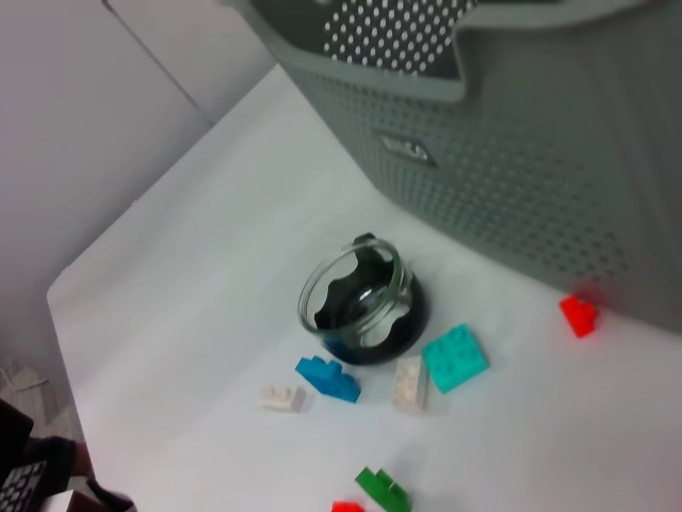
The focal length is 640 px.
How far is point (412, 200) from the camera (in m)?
0.429
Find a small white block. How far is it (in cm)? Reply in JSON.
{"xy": [410, 373], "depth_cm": 38.5}
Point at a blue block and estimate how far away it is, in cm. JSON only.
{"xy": [327, 378], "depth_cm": 39.8}
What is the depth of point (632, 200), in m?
0.243
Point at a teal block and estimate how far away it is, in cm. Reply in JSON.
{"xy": [453, 357], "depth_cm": 37.5}
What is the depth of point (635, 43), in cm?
18.4
